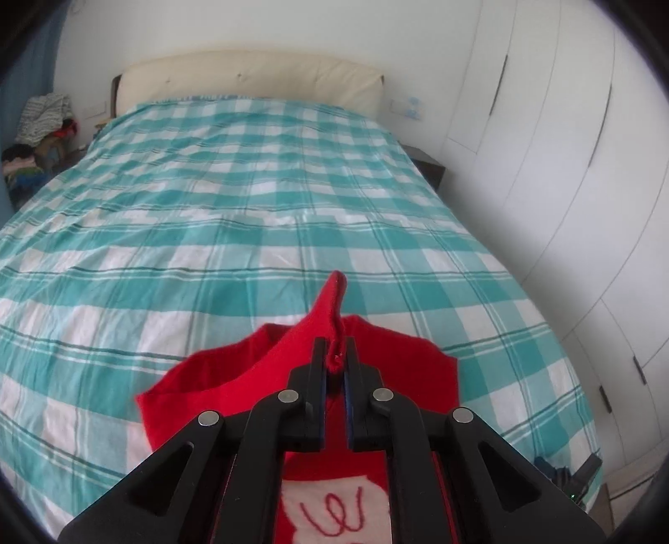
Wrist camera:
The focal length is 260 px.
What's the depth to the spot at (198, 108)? 949 mm
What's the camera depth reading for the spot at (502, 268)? 568 mm
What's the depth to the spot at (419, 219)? 692 mm
